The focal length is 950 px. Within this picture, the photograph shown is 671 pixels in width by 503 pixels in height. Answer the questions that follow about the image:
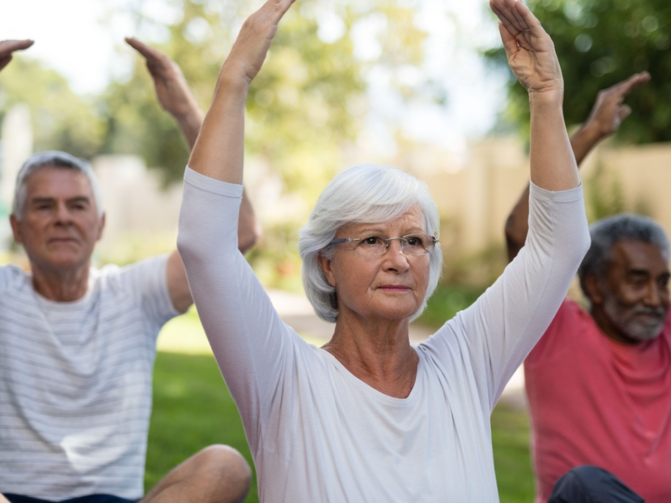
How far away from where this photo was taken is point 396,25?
63.3ft

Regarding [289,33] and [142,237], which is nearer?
[289,33]

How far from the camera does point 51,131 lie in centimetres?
5304

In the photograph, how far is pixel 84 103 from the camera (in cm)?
5051

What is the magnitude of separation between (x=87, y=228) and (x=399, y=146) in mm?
19370

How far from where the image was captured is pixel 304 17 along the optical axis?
18.3 m

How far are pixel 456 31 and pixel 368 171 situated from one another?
18674mm

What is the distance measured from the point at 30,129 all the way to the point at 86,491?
53.7 metres

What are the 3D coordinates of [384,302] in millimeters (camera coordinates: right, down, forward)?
(107, 113, 2089)

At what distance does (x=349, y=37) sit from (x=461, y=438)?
1745 centimetres

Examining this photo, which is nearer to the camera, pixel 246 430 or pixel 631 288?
pixel 246 430

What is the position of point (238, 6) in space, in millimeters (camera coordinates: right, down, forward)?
(-1888, -4775, 18398)

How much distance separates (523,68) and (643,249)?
1.24m

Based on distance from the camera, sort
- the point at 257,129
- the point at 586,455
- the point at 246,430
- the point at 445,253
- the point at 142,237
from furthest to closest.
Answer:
the point at 142,237 → the point at 257,129 → the point at 445,253 → the point at 586,455 → the point at 246,430

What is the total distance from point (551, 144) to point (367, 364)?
2.11 ft

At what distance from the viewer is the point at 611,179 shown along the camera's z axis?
11.6 meters

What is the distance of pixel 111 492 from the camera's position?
2792 millimetres

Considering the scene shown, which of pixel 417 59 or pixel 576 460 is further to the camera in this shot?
pixel 417 59

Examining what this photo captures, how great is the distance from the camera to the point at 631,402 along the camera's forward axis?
9.74ft

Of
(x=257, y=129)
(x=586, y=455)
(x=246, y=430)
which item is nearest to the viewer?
(x=246, y=430)

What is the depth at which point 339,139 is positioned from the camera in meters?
20.6

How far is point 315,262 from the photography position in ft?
7.30

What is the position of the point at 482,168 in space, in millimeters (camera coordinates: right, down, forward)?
(2423, -1368, 15590)
